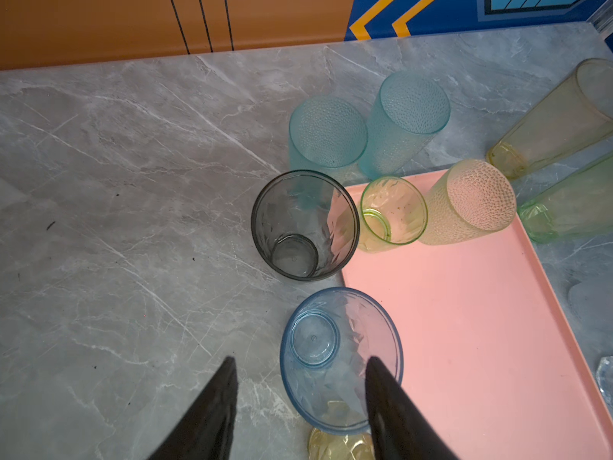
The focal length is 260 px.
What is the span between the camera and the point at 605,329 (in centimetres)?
35.0

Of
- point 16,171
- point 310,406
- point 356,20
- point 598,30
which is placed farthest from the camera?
point 598,30

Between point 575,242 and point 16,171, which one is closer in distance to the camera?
point 16,171

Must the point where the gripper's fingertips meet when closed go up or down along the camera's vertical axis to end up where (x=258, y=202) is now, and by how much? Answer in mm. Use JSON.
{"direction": "up", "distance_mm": 68}

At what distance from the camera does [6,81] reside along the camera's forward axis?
0.349 meters

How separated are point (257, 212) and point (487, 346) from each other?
0.325 meters

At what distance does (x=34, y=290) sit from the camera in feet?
0.926

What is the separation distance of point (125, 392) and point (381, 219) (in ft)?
1.124

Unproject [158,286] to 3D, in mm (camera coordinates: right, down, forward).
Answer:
(-172, 61, 299)

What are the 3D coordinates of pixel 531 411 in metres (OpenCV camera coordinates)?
(0.263, 0.198, 0.307)

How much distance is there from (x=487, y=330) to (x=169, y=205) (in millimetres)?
427

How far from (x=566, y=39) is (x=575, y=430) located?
2.127 feet

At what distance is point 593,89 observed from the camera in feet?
0.954

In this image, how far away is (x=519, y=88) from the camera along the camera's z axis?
463 mm

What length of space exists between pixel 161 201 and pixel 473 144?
0.473m

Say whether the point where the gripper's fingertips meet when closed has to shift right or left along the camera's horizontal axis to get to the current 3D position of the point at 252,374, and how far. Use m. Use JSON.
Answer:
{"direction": "left", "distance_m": 0.058}

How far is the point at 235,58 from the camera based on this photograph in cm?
40.6

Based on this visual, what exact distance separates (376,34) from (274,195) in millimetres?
438

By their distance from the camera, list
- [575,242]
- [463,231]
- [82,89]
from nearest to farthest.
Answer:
[463,231] → [82,89] → [575,242]

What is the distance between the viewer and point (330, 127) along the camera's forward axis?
254mm

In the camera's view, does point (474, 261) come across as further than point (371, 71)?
No

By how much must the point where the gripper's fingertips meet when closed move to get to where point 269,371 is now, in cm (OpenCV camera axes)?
(-4.1, 9.7, 19.2)

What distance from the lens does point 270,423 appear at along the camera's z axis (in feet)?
0.900

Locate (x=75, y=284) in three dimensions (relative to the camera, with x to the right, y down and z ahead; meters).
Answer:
(-0.261, 0.057, 0.289)

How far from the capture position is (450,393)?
301 mm

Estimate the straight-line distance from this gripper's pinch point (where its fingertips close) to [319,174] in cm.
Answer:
14.6
